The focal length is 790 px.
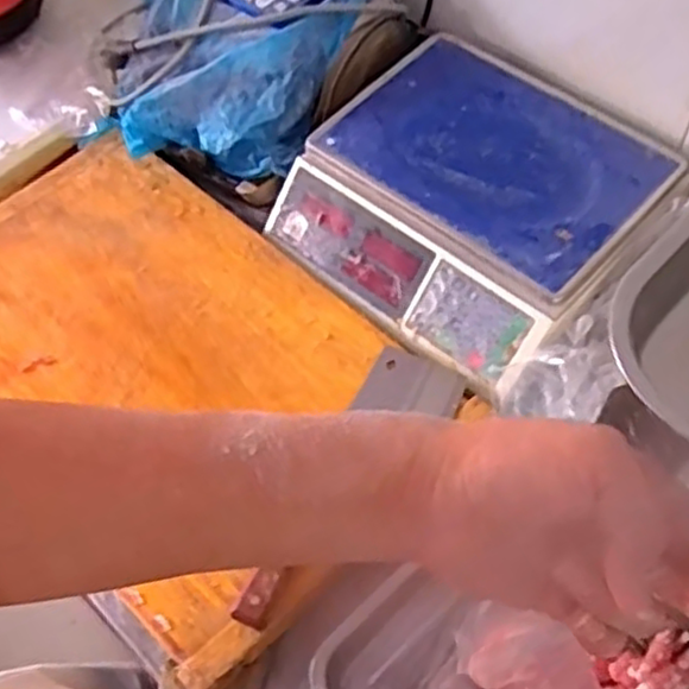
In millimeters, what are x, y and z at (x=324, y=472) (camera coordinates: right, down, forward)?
(-8, 54, 329)

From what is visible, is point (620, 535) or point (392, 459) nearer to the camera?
point (620, 535)

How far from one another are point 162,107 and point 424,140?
0.997ft

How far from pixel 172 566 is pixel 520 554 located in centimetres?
15.1

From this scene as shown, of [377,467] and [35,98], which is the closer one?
[377,467]

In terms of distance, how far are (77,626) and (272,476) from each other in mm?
1462

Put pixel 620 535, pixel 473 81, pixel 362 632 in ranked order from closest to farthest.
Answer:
pixel 620 535, pixel 362 632, pixel 473 81

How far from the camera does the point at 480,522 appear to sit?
0.324 meters

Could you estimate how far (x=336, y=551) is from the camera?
1.117ft

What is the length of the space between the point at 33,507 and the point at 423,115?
2.195 feet

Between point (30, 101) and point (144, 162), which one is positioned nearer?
point (144, 162)

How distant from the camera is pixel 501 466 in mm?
310

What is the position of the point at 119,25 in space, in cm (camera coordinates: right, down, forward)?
(-29.6, -41.4, 109.7)

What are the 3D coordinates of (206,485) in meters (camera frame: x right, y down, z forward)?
(-0.058, 0.059, 0.328)

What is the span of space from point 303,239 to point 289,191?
2.08 inches

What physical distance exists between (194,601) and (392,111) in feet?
1.796

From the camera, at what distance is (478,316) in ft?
2.549

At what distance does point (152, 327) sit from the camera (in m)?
0.837

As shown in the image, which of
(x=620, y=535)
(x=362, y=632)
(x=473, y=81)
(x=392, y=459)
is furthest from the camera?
(x=473, y=81)

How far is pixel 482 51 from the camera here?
961mm

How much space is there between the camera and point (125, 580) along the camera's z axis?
34.4cm

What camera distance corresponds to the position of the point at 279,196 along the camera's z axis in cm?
89.7

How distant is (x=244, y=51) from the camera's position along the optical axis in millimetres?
900
